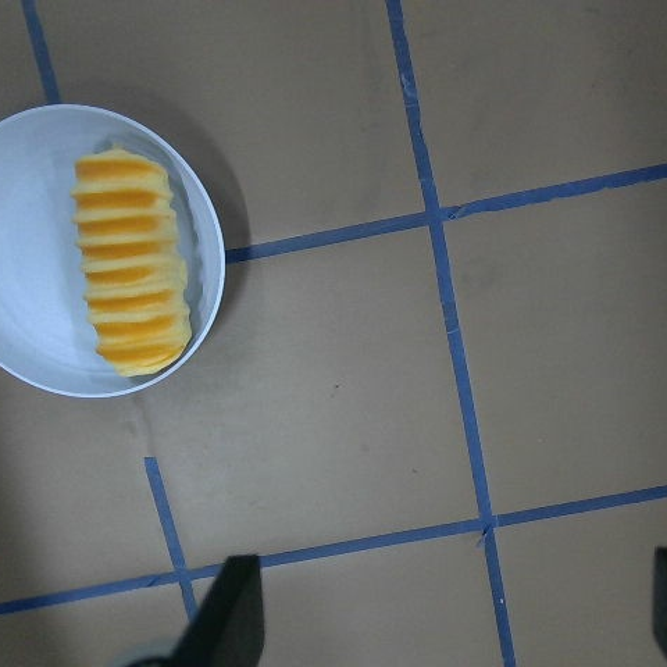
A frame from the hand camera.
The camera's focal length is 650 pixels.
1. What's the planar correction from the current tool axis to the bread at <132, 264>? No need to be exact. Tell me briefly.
Go 19 centimetres to the left and 7 centimetres up.
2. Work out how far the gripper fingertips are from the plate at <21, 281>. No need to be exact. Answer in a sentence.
The distance from the fingertips to the plate at <21, 281> is 43 centimetres.
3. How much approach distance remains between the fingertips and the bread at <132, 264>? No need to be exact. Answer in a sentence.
In the gripper's forward direction, the gap from the tips to the bread at <132, 264> measures 27 centimetres.
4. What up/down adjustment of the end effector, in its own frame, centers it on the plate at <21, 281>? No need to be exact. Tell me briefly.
Shift 6 centimetres up.
